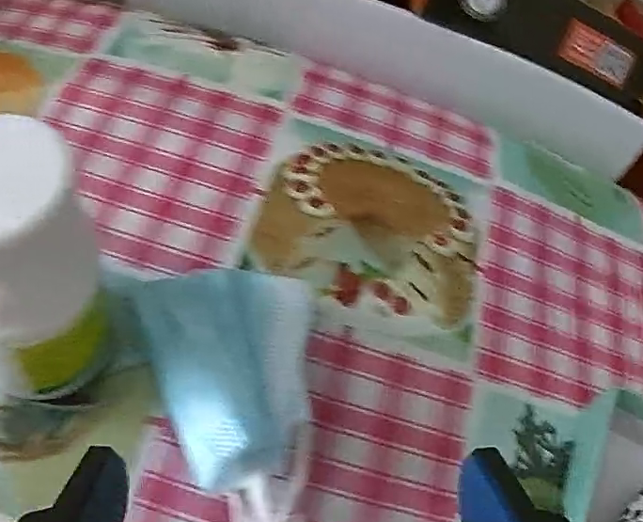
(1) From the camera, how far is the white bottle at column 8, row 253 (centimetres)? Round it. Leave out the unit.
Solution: 13
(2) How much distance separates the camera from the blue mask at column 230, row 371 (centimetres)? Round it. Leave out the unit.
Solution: 19
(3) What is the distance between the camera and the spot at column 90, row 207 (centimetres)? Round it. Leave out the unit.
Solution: 25
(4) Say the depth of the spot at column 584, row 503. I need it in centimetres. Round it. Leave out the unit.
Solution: 20
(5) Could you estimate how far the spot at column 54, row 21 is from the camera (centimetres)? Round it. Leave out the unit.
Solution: 32
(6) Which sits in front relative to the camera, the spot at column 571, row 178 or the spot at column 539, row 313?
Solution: spot at column 539, row 313
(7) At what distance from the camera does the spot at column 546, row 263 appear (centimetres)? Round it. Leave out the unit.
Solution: 30
